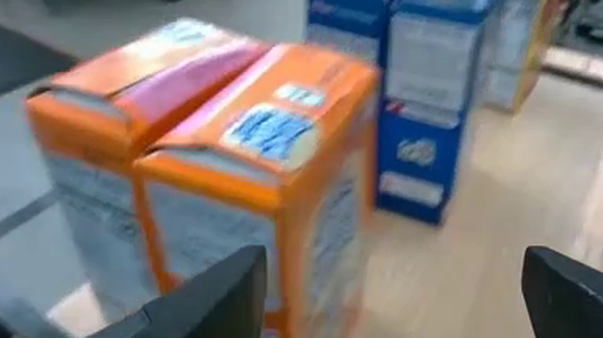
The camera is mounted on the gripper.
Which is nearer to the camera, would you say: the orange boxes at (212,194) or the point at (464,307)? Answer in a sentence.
I'd say the orange boxes at (212,194).

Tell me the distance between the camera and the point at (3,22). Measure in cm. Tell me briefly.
306.6 centimeters.

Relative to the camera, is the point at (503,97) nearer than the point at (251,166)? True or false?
False

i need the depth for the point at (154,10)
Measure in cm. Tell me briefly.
Roughly 325.5 centimeters from the viewpoint.

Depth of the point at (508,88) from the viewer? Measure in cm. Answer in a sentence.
Its depth is about 36.3 centimeters.

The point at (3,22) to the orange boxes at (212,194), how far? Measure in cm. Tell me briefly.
Straight line: 347.1 centimeters.

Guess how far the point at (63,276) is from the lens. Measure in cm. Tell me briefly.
Roughly 156.3 centimeters.

